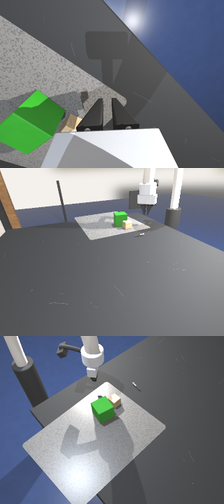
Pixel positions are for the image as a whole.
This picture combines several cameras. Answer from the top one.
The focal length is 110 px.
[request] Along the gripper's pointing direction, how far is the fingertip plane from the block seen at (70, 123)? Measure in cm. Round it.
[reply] About 2 centimeters.
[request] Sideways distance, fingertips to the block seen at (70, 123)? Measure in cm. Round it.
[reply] Maybe 6 centimeters left.
